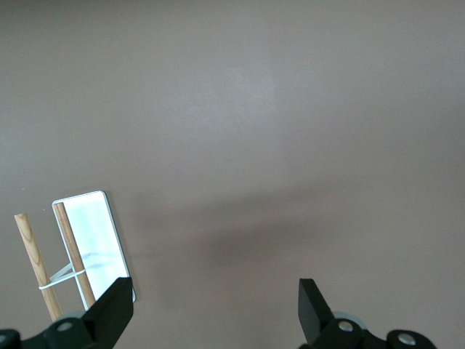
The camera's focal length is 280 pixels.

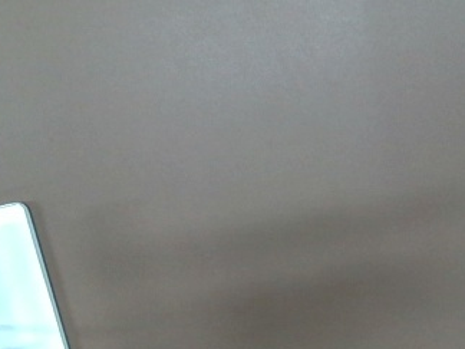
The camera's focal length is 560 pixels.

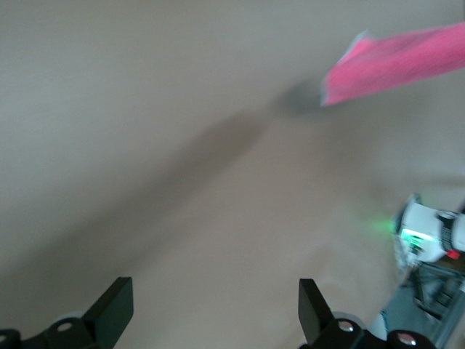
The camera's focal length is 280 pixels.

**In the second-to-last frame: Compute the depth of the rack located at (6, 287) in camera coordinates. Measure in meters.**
Roughly 0.575 m.

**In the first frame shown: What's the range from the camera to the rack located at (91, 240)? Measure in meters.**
Roughly 0.556 m.

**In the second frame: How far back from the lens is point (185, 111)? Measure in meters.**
Roughly 0.531 m.

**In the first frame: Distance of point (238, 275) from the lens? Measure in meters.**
Roughly 0.560 m.

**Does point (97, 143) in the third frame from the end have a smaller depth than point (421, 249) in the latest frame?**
Yes.

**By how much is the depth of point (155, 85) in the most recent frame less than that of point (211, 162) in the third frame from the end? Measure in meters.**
0.080 m.

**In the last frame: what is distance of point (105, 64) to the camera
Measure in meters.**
Roughly 0.407 m.

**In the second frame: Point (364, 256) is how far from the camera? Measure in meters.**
Roughly 0.530 m.

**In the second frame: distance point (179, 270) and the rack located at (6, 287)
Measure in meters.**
Roughly 0.177 m.

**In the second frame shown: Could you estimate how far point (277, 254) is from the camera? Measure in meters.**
Roughly 0.540 m.

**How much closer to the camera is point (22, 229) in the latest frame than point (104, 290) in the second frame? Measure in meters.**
0.197 m.

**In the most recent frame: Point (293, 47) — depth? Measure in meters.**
Roughly 0.602 m.

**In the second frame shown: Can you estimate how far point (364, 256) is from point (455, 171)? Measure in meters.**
Roughly 0.119 m.

